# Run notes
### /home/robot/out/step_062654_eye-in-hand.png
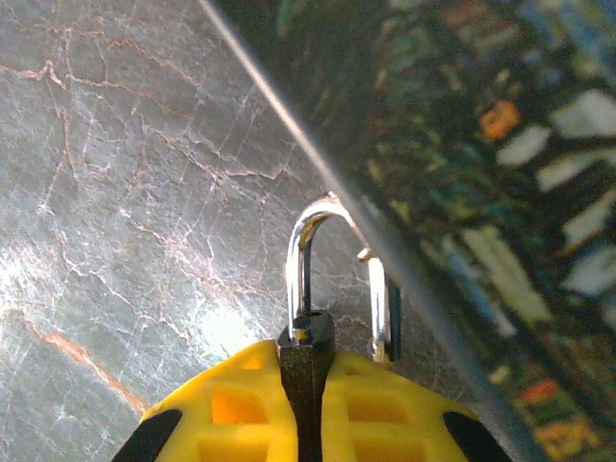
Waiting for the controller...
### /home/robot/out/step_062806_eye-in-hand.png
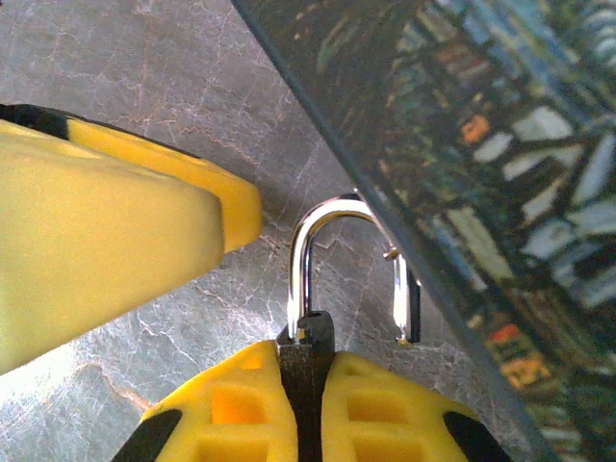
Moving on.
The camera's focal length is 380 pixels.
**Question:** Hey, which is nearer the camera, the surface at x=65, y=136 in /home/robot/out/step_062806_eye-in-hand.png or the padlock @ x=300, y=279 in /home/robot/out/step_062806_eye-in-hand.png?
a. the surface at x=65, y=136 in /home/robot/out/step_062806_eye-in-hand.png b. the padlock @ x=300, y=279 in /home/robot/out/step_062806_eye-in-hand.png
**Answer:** b. the padlock @ x=300, y=279 in /home/robot/out/step_062806_eye-in-hand.png

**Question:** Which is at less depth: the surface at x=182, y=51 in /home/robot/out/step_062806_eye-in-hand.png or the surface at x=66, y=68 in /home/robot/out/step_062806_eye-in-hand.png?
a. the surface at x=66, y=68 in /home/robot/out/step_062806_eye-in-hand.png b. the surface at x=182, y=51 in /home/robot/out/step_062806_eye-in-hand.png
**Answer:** b. the surface at x=182, y=51 in /home/robot/out/step_062806_eye-in-hand.png

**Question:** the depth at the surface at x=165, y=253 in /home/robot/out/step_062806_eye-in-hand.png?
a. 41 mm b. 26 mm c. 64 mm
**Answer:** c. 64 mm

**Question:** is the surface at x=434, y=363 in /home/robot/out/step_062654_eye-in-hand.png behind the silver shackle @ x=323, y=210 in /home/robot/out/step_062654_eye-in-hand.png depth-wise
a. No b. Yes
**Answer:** b. Yes

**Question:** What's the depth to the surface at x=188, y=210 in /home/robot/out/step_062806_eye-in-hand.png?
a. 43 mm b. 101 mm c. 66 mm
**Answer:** c. 66 mm

